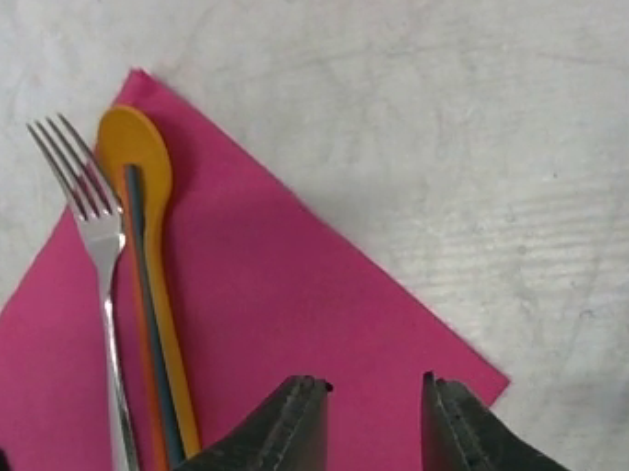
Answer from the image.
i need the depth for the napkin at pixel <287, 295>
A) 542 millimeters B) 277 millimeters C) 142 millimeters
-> B
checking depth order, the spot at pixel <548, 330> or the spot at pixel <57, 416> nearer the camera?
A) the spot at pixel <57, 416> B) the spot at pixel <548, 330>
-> B
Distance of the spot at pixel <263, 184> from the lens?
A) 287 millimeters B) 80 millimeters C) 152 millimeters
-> A
